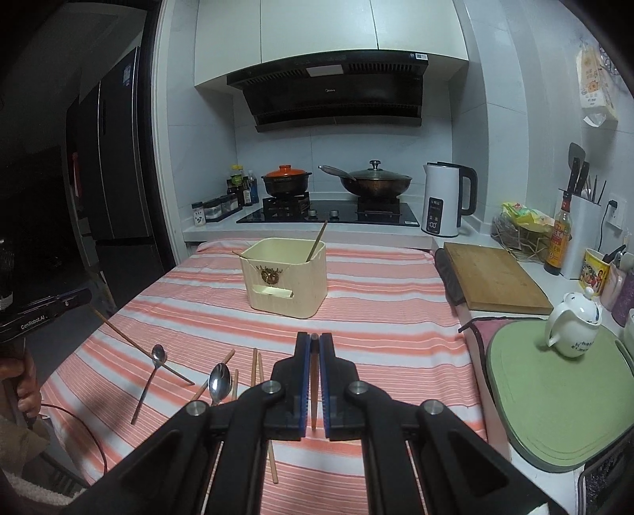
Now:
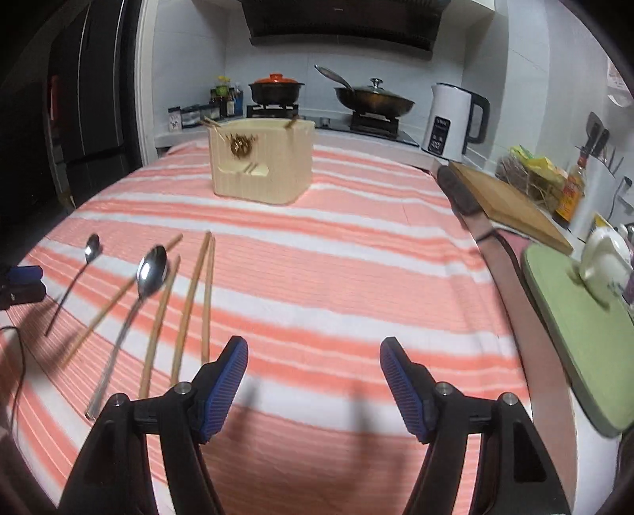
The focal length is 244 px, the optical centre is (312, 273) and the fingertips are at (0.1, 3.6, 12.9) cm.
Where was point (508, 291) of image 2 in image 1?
[478, 373]
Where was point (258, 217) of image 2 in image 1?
[289, 332]
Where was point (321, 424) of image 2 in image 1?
[342, 472]
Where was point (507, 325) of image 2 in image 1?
[477, 397]
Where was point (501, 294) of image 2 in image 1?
[475, 373]
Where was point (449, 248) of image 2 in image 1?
[436, 340]
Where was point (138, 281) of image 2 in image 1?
[209, 389]
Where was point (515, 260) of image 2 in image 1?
[482, 351]
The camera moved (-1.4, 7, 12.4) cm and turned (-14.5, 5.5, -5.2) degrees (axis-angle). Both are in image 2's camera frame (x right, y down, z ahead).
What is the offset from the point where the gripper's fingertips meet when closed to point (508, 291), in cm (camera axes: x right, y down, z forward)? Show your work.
In image 1: (478, 373)
Lens distortion: too large to triangulate
Depth by eye ≈ 21.2 cm
Right of the camera ≈ 22.3 cm
Down from the camera ≈ 2.1 cm
From the fingertips = (right, down, depth) − fingertips = (22.3, 2.1, 21.2) − (0.1, 3.6, 12.9) = (22.2, -1.5, 8.3) cm
Would the fingertips close on that exact spot? no
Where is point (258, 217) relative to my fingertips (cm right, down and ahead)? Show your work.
In image 1: (289, 332)
Lens distortion: too large to triangulate
Depth by eye ≈ 34.5 cm
Right of the camera ≈ -7.9 cm
Down from the camera ≈ -8.3 cm
From the fingertips = (right, down, depth) − fingertips = (-7.9, -8.3, 34.5) − (0.1, 3.6, 12.9) = (-8.0, -11.9, 21.6) cm
Would the fingertips close on that exact spot? no
